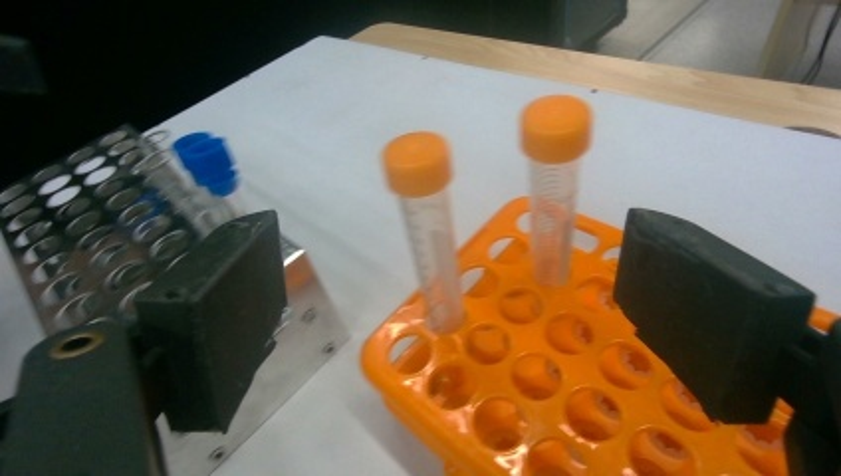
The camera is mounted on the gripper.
Input: How broad is the orange screw cap located at (556, 123)? Answer in cm. Digits only.
Output: 1.9
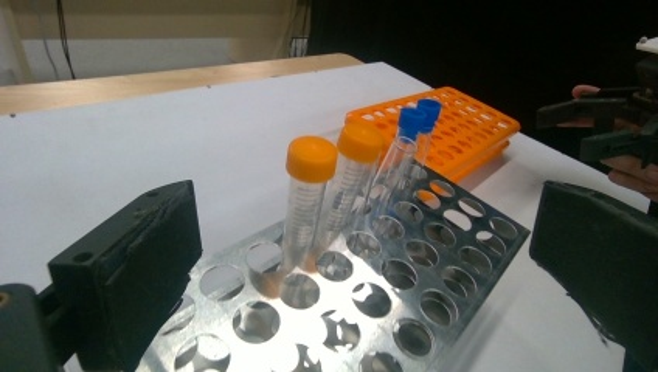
Input: How broad is the cap located at (311, 158)? Answer in cm. Digits only.
Output: 2.0
